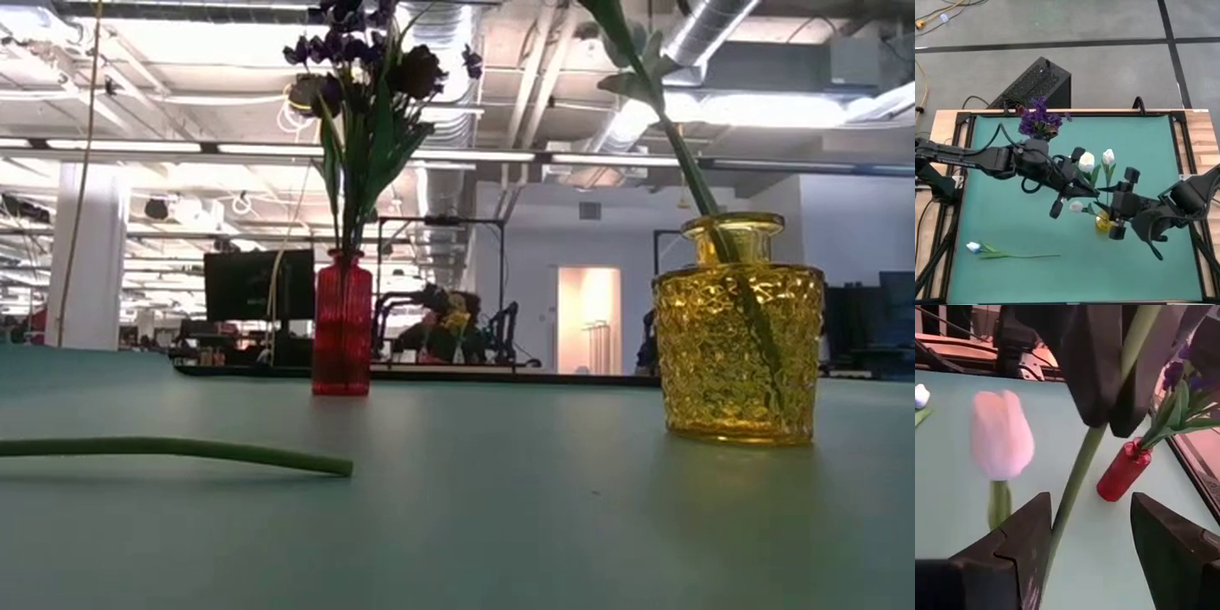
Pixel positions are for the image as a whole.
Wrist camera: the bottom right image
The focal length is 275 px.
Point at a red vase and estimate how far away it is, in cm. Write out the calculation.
Location: (1123, 471)
Edge pixels: (1112, 461), (1137, 479)
Size in pixels = √((1137 − 1112)² + (479 − 461)²) = 31 px
True size ≈ 5.2 cm
Distance from the camera = focal length × true size / size in pixels = 275 × 5.2 / 31 = 46.1 cm
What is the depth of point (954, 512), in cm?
41.1
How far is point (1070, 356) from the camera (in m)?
0.10
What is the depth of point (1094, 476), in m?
0.55
